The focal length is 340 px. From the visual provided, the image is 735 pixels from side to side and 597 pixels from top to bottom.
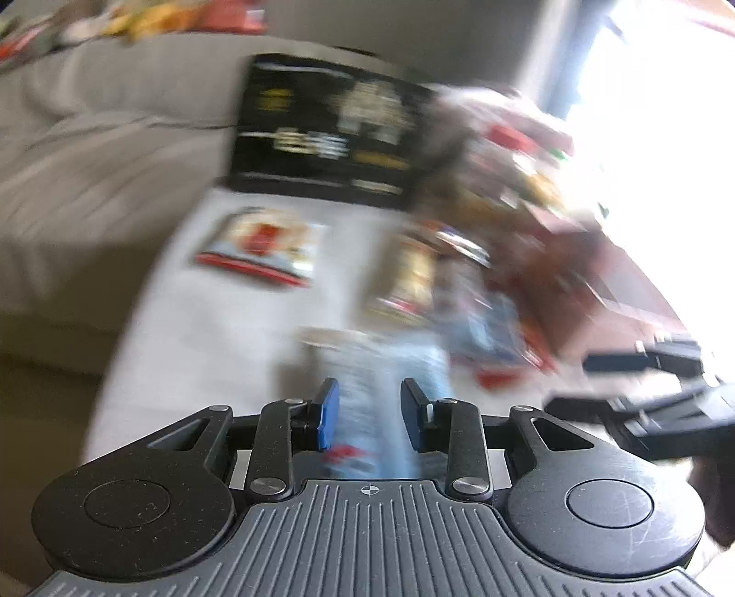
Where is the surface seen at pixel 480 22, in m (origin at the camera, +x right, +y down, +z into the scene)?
(0.365, -0.918, 0.798)

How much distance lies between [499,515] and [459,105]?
0.572 meters

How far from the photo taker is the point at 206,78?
28.52 inches

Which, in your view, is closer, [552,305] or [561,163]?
[552,305]

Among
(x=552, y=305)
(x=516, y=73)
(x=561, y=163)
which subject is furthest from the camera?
(x=516, y=73)

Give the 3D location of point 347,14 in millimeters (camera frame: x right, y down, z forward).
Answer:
(-69, -946, 825)

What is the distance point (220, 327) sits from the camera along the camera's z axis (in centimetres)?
21.5

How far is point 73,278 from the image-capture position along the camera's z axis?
0.389 meters

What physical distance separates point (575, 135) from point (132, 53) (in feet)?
3.649

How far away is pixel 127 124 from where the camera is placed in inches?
25.48

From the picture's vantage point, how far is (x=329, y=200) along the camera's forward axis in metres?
0.391

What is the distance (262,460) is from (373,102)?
39.4 cm

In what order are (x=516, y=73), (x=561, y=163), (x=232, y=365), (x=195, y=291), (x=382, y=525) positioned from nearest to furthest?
(x=382, y=525), (x=232, y=365), (x=195, y=291), (x=561, y=163), (x=516, y=73)

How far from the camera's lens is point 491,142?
358mm

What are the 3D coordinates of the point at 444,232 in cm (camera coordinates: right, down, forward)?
(7.8, -7.4, 34.3)

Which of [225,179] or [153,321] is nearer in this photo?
[153,321]

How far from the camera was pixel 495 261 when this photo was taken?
368mm

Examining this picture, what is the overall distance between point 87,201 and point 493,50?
105.1 cm

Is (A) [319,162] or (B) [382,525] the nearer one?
(B) [382,525]

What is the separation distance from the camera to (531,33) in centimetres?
59.9

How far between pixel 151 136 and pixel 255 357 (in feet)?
2.404

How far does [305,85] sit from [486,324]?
1.029 feet

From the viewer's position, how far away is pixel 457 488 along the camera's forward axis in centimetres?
6.1
